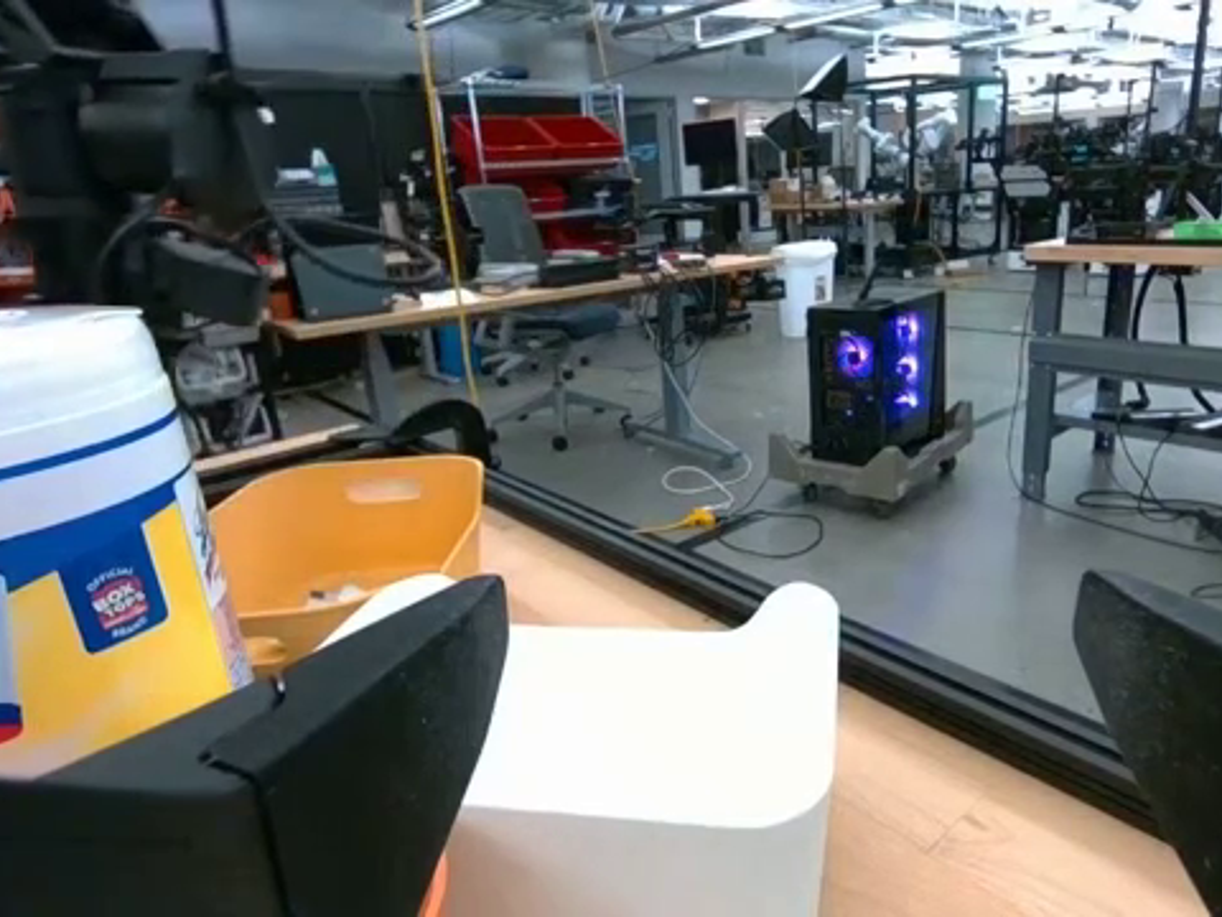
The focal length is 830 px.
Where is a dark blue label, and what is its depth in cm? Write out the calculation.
Location: (113, 587)
Edges: (99, 548), (129, 638)
Span in the image = √((129 - 99)² + (638 - 548)²) = 95 px
True span ≈ 2.0 cm
Distance = focal length × true span / span in the image = 830 × 2.0 / 95 = 17.5 cm
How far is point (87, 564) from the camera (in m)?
0.16
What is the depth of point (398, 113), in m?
3.75
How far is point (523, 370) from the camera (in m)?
4.40
